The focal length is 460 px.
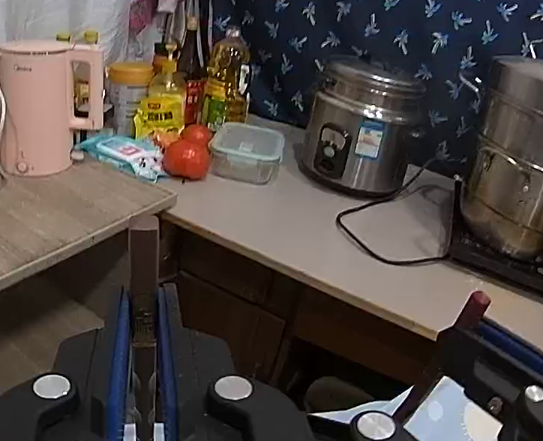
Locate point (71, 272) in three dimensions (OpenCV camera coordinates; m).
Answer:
(-0.432, 0.121, 0.943)

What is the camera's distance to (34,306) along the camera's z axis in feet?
2.992

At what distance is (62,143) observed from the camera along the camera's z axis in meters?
0.754

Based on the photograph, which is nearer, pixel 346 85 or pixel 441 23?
pixel 346 85

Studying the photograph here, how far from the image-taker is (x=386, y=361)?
0.787m

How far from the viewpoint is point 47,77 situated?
2.204ft

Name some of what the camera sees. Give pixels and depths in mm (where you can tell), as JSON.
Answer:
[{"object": "steel steamer pot", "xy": [541, 156]}, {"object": "dark brown chopstick", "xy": [143, 261]}, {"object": "rice cooker", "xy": [361, 126], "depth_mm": 892}]

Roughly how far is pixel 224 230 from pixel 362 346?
0.325 m

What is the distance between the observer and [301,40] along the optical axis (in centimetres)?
120.0

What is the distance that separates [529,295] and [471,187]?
23.3cm

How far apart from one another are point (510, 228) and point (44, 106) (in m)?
0.840

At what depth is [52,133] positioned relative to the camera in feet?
2.385

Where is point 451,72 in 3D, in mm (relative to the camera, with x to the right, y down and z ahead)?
(465, -344, 1049)

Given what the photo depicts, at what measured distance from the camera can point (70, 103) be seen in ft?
2.423

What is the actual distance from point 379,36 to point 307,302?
68.9 centimetres

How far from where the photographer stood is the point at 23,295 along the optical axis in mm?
929

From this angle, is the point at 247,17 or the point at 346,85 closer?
the point at 346,85

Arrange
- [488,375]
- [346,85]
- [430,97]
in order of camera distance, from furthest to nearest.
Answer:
[430,97] > [346,85] > [488,375]
